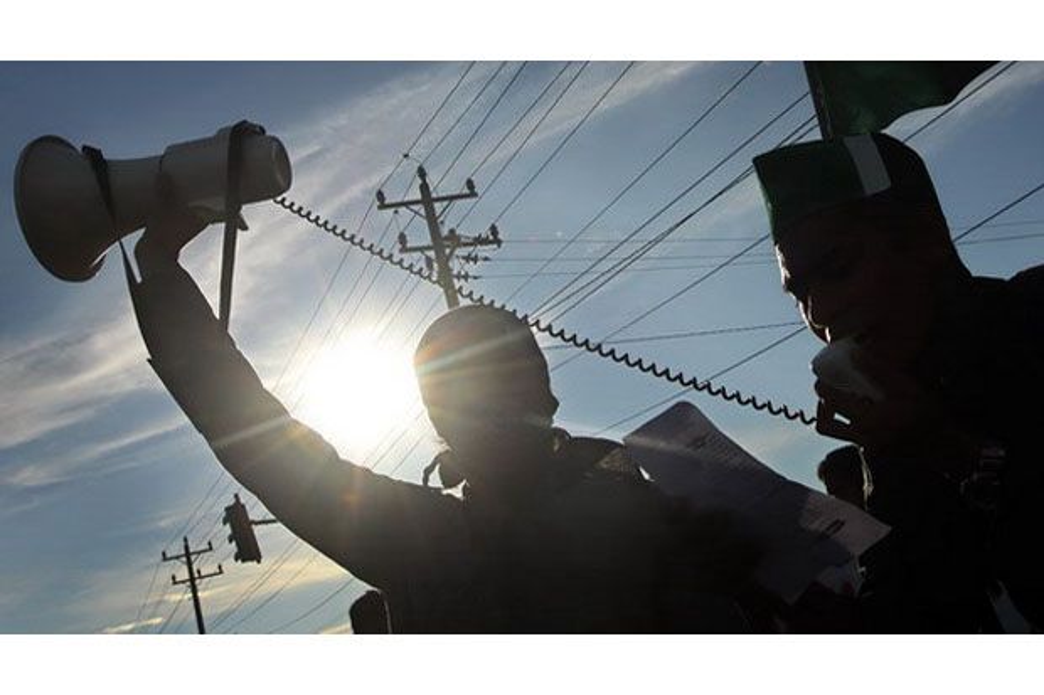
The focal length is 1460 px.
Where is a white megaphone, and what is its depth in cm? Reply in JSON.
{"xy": [133, 190], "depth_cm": 169.7}
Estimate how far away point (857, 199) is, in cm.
199.0
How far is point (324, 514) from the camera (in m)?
1.590
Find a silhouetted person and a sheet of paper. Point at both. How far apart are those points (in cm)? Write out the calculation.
Silhouetted person: at (502, 453), depth ≈ 179.9 cm
Sheet of paper: at (751, 500), depth ≈ 184.4 cm
Difference across the image ≈ 32.0 cm
Depth difference = 184.4 - 179.9 = 4.5 cm
Straight-line distance = √(difference across the image² + depth difference²) = √(32.0² + 4.5²) = 32.3 cm
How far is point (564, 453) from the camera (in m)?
1.870
